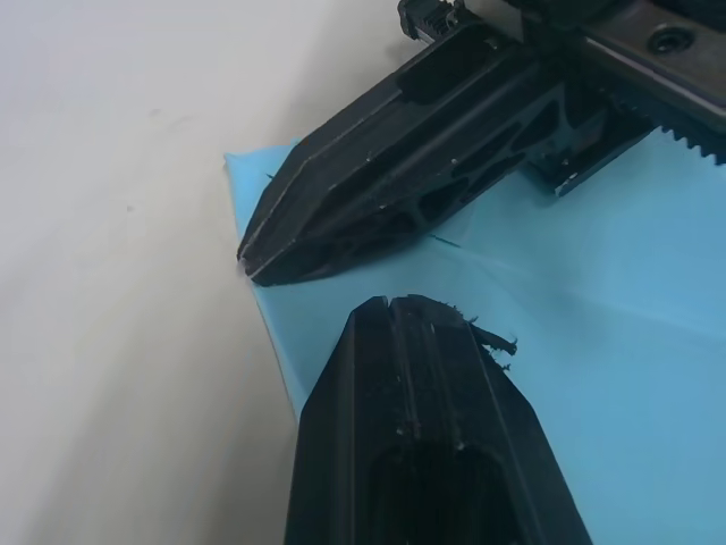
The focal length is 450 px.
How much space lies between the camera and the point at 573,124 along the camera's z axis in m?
0.091

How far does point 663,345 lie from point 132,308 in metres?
0.118

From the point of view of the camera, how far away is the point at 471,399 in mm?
60

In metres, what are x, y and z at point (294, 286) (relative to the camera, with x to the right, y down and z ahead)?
(-0.016, 0.003, 0.101)

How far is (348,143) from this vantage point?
88 mm

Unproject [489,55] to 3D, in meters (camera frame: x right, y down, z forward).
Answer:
(0.024, -0.042, 0.085)

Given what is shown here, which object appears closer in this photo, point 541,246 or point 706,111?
point 706,111

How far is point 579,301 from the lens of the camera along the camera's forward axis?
0.334 ft

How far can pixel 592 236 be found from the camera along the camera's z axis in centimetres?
10.8

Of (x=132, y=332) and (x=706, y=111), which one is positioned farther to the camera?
(x=132, y=332)

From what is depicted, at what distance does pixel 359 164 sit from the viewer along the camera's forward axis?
0.280ft

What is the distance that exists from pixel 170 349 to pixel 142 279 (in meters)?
0.020

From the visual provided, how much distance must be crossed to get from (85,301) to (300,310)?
0.162 ft

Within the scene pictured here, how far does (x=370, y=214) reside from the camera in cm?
8.8

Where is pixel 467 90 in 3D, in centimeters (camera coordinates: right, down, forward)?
(2.0, -3.4, 8.4)

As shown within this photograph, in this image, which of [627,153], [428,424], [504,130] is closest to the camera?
[428,424]

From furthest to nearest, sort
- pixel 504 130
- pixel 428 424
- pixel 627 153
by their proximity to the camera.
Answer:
1. pixel 627 153
2. pixel 504 130
3. pixel 428 424

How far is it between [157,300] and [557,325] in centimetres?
9.1

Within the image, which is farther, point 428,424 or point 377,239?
point 377,239

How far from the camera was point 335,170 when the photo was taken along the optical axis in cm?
8.7

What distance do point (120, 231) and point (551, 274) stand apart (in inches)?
4.14

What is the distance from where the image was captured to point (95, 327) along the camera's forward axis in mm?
97

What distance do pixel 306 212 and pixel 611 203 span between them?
7.7 centimetres
